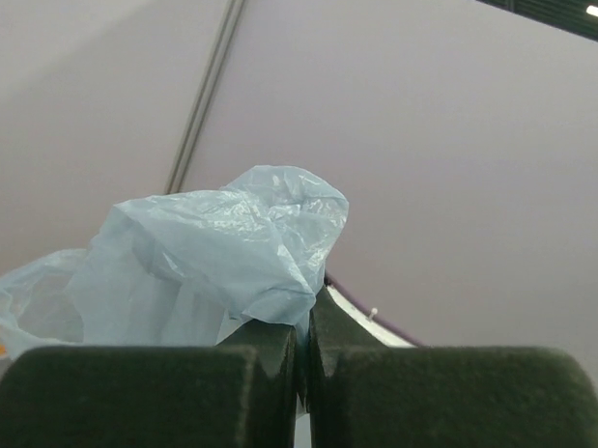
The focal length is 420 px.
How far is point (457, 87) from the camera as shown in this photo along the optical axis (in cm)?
73.8

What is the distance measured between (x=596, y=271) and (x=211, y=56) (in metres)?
0.856

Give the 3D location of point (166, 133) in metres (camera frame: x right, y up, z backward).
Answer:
(-0.297, 0.203, -0.941)

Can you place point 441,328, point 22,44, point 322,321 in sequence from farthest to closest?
1. point 441,328
2. point 22,44
3. point 322,321

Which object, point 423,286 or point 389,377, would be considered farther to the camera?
point 423,286

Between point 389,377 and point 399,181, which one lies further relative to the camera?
point 399,181

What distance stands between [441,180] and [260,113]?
41.8cm

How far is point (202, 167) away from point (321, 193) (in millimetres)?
949

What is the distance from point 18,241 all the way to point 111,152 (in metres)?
0.238

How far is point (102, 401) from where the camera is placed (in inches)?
1.27

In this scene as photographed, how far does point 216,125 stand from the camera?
98.5 cm

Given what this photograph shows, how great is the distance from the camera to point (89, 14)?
660 mm

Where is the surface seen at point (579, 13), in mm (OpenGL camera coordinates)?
(2277, 1717, -3316)

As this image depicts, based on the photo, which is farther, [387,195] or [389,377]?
[387,195]

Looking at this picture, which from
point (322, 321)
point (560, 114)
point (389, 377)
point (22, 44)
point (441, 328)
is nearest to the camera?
point (389, 377)

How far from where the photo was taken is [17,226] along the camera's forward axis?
2.469ft

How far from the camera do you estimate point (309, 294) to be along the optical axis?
0.312ft

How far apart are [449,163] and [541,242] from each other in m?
0.207

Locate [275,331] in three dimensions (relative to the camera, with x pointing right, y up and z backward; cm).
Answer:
(-0.5, -2.3, -9.1)

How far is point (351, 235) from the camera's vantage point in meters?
0.862

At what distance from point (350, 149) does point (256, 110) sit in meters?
0.239

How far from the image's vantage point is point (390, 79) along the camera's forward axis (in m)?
0.789

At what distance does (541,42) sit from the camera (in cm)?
67.5
